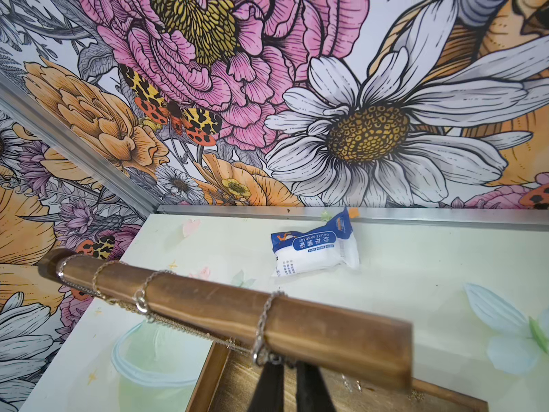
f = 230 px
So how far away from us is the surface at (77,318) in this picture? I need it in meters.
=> It's 0.582 meters away.
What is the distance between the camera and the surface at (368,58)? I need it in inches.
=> Roughly 8.9 inches from the viewpoint.
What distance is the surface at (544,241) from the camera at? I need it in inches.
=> 9.8 inches or so.
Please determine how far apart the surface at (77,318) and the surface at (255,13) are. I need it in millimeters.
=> roughly 719 millimeters
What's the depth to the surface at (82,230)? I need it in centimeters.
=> Depth: 59.4 centimeters.
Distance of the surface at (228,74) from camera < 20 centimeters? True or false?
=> false
